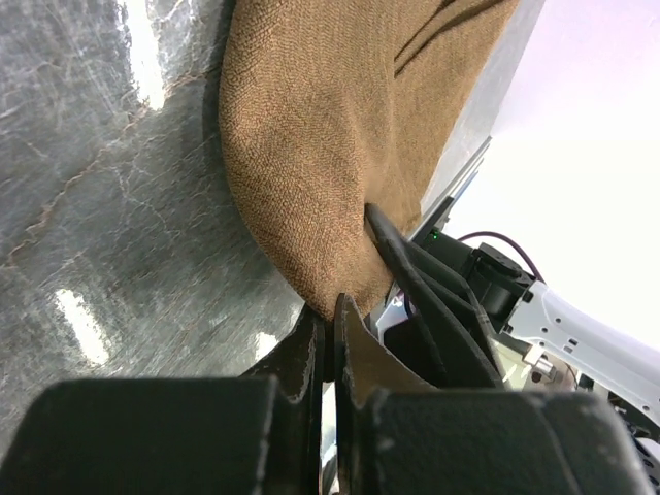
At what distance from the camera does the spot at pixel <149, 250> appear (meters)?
0.123 meters or so.
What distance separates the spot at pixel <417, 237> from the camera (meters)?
Maybe 0.515 meters.
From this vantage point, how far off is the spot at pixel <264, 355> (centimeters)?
25.0 centimeters, roughly.
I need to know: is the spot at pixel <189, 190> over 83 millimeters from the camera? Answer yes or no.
yes
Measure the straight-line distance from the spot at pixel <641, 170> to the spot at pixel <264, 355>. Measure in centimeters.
Around 66.8 centimeters, point to point.
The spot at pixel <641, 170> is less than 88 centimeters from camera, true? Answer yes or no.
yes
